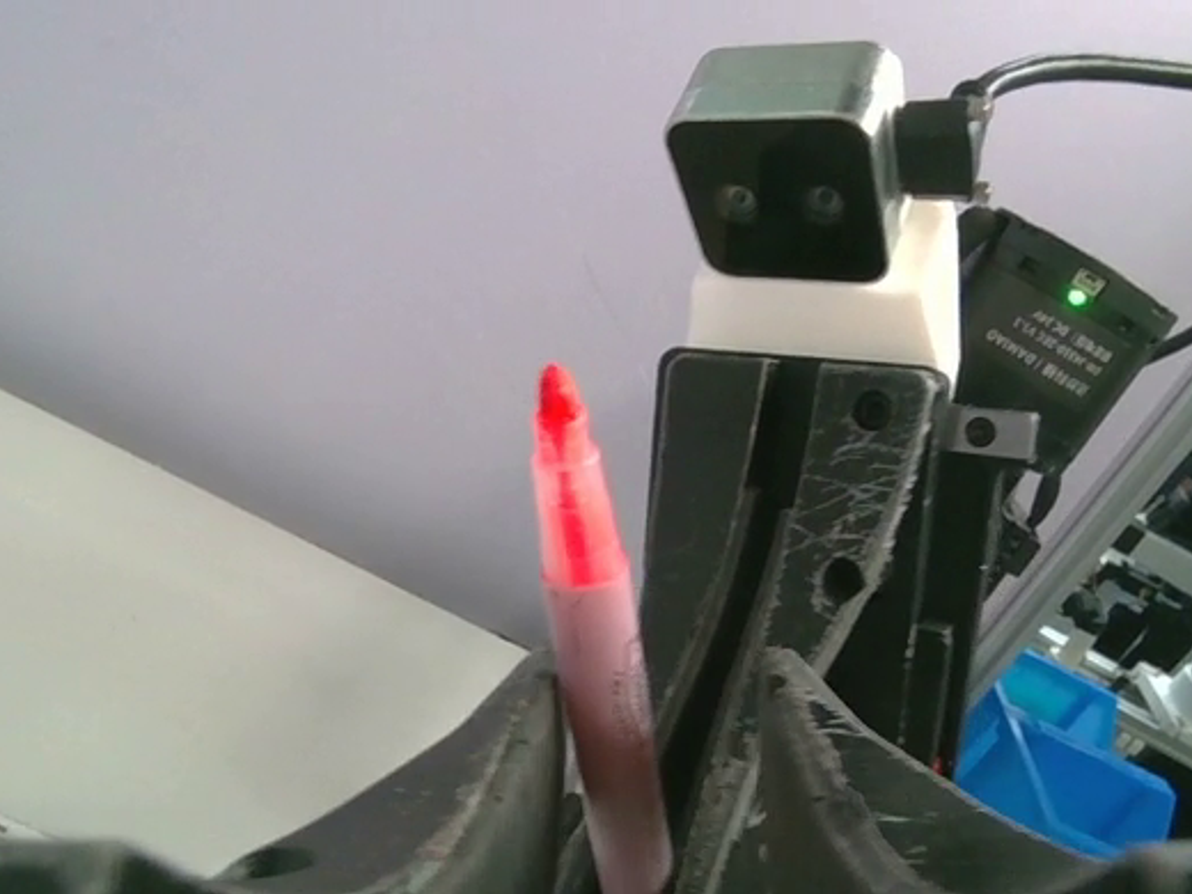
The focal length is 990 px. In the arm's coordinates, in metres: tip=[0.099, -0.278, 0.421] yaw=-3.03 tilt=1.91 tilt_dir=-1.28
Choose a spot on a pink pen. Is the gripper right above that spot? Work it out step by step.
Pink pen: at (590, 574)
Spot straight below the gripper: below the picture
Gap right in the picture ≈ -0.020 m
Gap up in the picture ≈ -0.021 m (measured parallel to the ground, though from here the point appears above the landing spot)
Picture right, in the arm's axes = (cos(yaw), sin(yaw)) = (cos(-3.03), sin(-3.03)) = (-0.994, -0.111)
Picture up, in the arm's axes = (-sin(yaw), cos(yaw)) = (0.111, -0.994)
Move = gap right × picture right + gap up × picture up = -0.020 × (-0.994, -0.111) + (-0.021) × (0.111, -0.994) = (0.018, 0.023) m
Goal = tip + move = (0.099, -0.278) + (0.018, 0.023) = (0.117, -0.255) m
Length of the move = √(0.018² + 0.023²) = 0.029 m
Lined up (within 0.02 m)? 0.029 ≥ 0.02, so no
